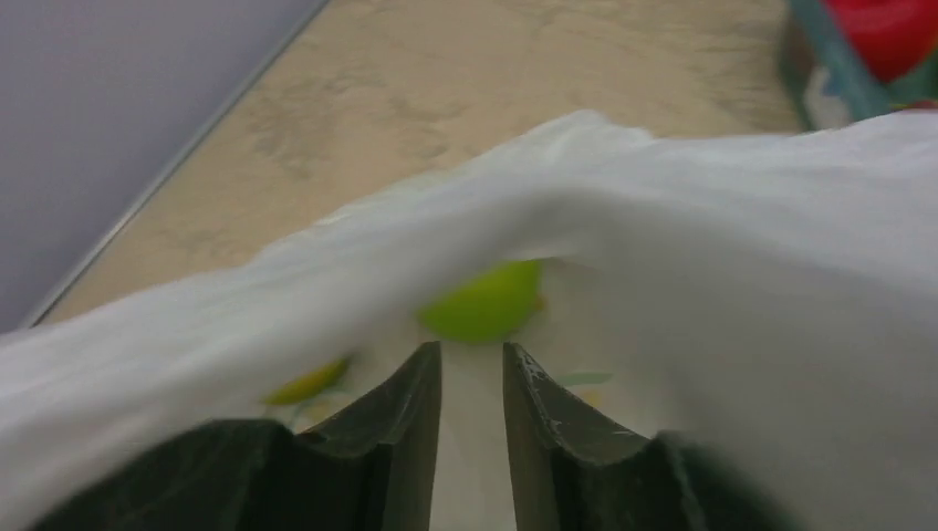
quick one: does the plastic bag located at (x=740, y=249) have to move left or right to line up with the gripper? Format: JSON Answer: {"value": "left"}
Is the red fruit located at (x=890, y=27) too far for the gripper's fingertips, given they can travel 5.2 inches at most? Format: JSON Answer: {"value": true}
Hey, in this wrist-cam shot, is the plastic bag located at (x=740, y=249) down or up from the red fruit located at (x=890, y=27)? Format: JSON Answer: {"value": "down"}
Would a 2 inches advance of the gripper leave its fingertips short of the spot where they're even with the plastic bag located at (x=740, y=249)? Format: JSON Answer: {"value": true}
